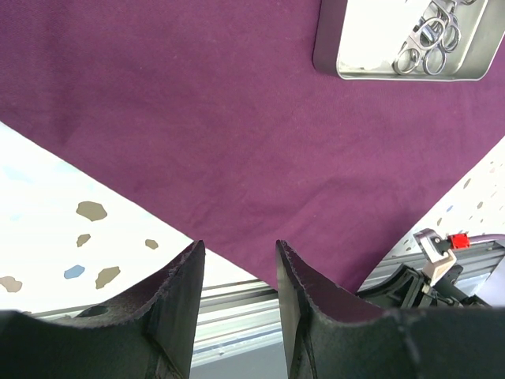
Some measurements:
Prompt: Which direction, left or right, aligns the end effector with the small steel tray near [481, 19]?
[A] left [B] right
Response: [B] right

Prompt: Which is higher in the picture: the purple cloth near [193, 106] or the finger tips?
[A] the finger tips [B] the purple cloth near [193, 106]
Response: [B] the purple cloth near [193, 106]

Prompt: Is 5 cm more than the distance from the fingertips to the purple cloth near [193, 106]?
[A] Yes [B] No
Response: [B] No

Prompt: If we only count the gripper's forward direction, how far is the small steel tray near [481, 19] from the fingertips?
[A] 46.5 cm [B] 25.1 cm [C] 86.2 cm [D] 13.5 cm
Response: [B] 25.1 cm

